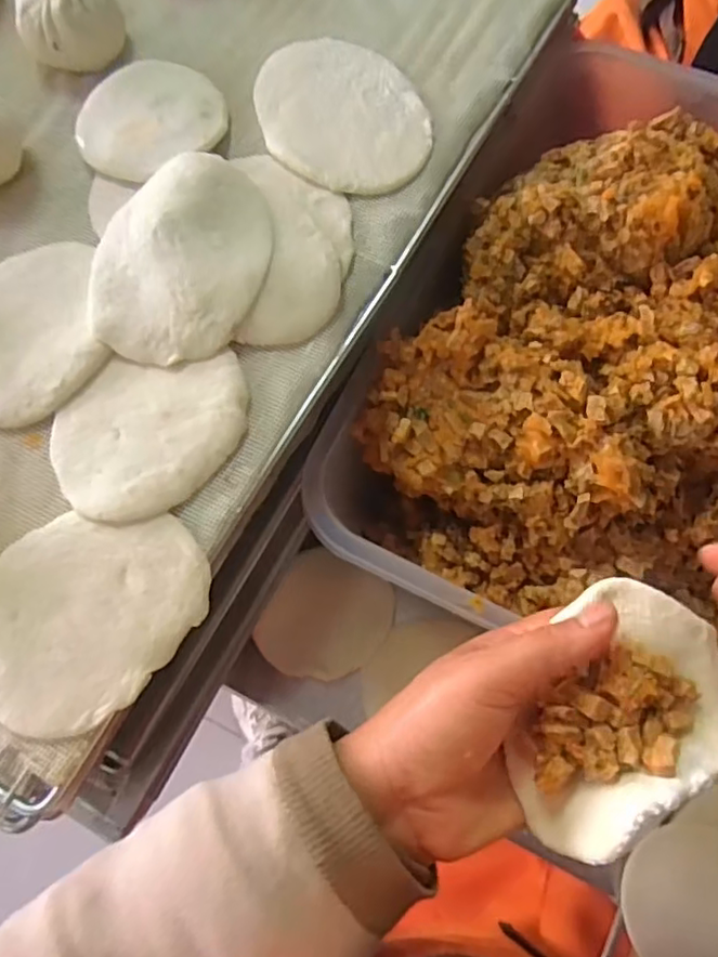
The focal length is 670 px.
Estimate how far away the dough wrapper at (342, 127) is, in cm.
38.3
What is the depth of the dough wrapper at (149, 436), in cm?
31.7
